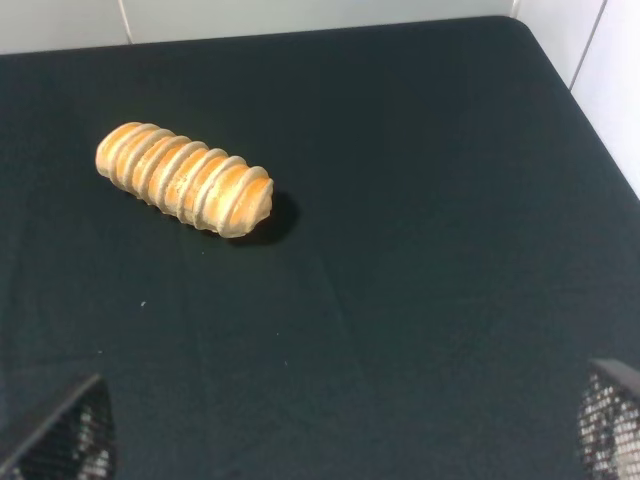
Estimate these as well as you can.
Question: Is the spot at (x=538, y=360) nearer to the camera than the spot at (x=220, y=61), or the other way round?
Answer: the spot at (x=538, y=360)

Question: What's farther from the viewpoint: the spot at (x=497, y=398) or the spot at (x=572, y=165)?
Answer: the spot at (x=572, y=165)

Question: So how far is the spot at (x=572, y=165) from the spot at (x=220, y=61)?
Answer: 355 mm

